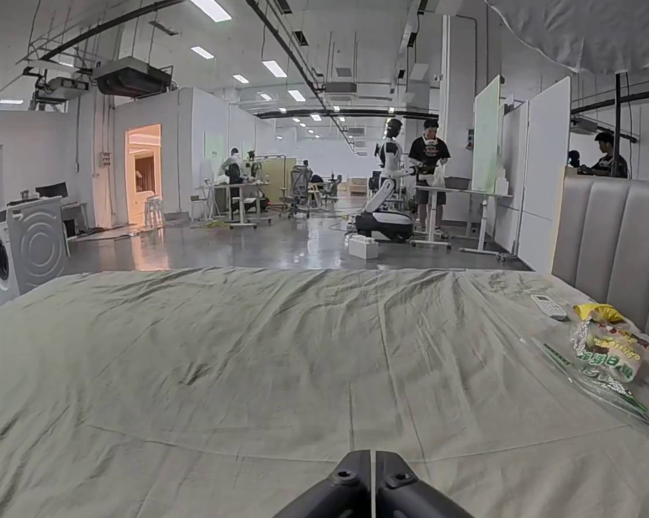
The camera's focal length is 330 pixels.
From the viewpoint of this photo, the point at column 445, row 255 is 348 centimetres away.
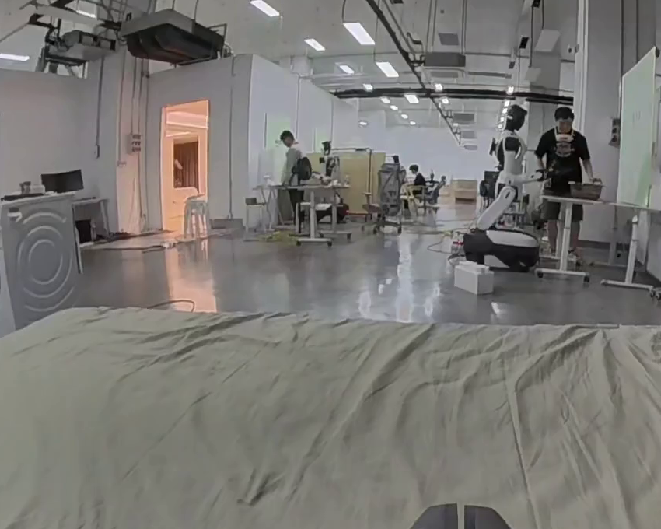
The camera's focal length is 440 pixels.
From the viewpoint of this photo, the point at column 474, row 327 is 93 centimetres away.
